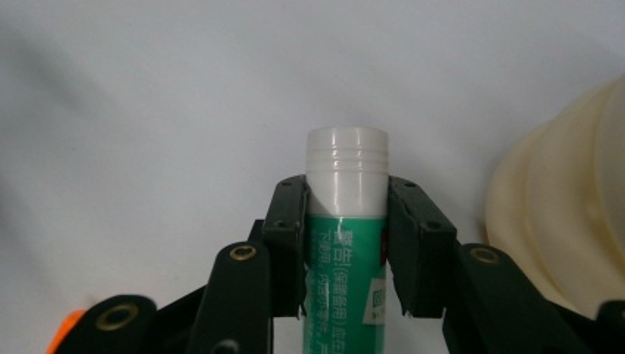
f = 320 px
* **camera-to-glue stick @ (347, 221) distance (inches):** 3.3
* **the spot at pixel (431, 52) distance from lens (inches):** 7.3
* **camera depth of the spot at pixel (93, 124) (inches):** 7.4
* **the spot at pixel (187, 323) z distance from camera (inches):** 2.5
